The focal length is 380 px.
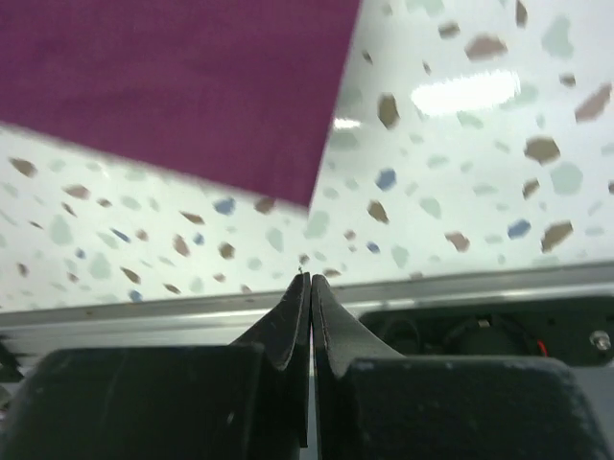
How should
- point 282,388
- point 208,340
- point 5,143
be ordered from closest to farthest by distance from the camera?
point 282,388 < point 5,143 < point 208,340

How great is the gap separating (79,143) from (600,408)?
499 mm

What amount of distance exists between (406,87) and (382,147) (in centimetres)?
3.9

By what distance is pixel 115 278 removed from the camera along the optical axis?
345mm

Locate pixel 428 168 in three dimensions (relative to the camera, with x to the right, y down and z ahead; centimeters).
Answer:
(7.5, -4.5, 24.8)

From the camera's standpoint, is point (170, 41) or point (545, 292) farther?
point (545, 292)

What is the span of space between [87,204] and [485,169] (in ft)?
0.988

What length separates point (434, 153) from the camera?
242 mm

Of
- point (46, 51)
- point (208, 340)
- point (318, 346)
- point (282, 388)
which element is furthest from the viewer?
point (208, 340)

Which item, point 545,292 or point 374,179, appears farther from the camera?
point 545,292

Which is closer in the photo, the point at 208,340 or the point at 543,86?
the point at 543,86

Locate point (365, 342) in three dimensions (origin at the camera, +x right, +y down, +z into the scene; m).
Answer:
(0.011, 0.023, 0.080)

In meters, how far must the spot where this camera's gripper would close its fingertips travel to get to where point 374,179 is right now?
0.129

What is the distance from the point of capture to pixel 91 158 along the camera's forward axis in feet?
0.915

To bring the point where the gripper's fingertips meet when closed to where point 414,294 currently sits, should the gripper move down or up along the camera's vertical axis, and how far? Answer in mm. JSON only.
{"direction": "down", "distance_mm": 30}

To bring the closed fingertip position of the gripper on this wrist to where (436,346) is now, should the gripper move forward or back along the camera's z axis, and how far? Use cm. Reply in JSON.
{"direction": "back", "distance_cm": 11.5}

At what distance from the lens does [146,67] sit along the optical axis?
234 mm

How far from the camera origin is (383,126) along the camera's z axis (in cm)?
23.7

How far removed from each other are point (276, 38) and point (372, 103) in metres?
0.068

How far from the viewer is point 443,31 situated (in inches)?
8.04

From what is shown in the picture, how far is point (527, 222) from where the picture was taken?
259 millimetres

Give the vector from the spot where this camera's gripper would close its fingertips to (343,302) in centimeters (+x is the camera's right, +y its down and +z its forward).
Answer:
(2.6, 3.9, 17.3)

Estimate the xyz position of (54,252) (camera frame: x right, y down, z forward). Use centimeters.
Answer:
(-23.6, 1.5, 33.8)

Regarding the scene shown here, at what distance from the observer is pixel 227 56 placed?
0.224m

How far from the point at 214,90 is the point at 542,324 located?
0.298 metres

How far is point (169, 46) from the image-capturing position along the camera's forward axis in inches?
8.89

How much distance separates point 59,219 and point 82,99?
0.118 m
